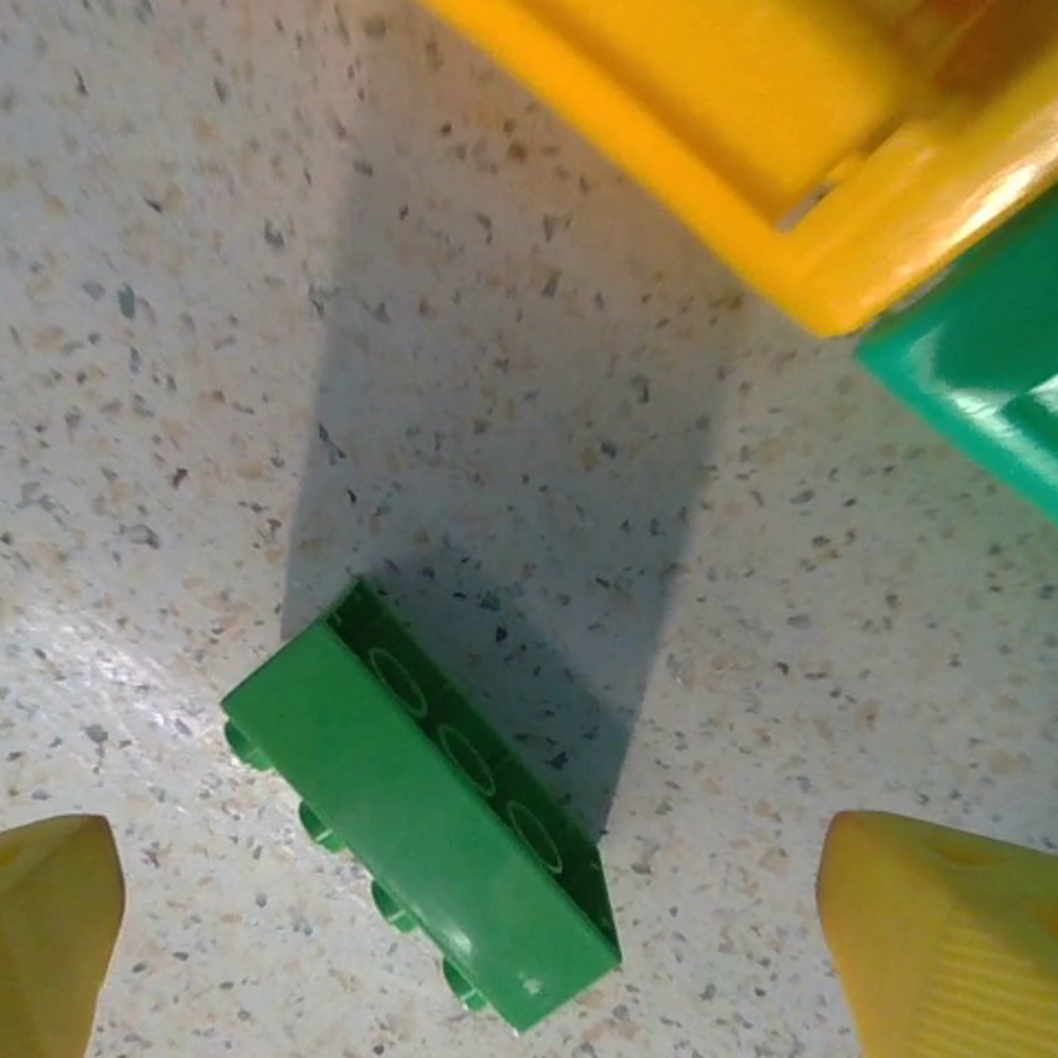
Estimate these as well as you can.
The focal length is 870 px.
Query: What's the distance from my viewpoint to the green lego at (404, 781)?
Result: 11.6 cm
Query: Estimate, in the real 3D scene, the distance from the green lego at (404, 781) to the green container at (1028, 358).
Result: 9.0 cm
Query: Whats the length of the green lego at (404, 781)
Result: 6.3 cm
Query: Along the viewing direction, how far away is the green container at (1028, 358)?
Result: 9.4 cm
